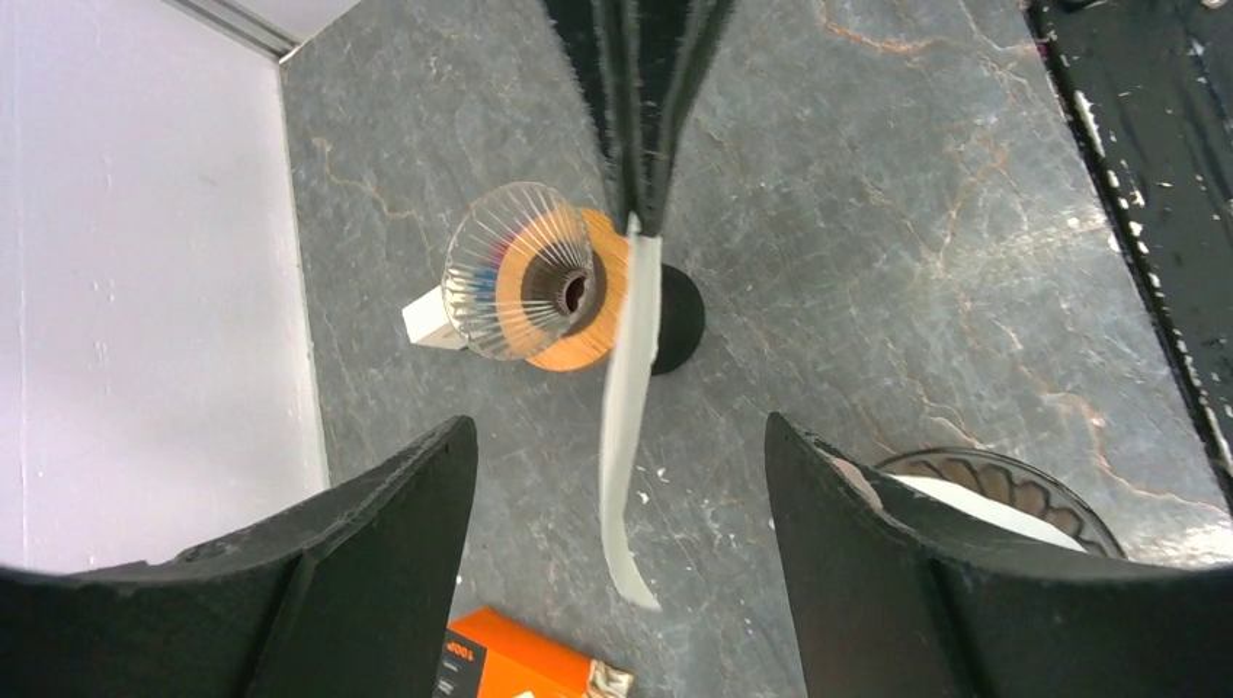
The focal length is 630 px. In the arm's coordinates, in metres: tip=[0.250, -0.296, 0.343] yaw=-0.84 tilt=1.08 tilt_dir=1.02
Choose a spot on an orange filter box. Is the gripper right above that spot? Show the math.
Orange filter box: at (502, 662)
Where the gripper would land: (846, 427)
Error right in the picture ≈ -0.249 m
Error up in the picture ≈ -0.178 m
Picture right, in the arm's axes = (cos(yaw), sin(yaw)) = (cos(-0.84), sin(-0.84)) = (0.667, -0.745)
Picture up, in the arm's axes = (-sin(yaw), cos(yaw)) = (0.745, 0.667)
Move = error right × picture right + error up × picture up = -0.249 × (0.667, -0.745) + (-0.178) × (0.745, 0.667) = (-0.299, 0.067) m
New position = tip + move = (0.250, -0.296) + (-0.299, 0.067) = (-0.049, -0.229) m
Length of the move = √((-0.299)² + 0.067²) = 0.306 m
Lined up (within 0.02 m)? 0.306 ≥ 0.02, so no
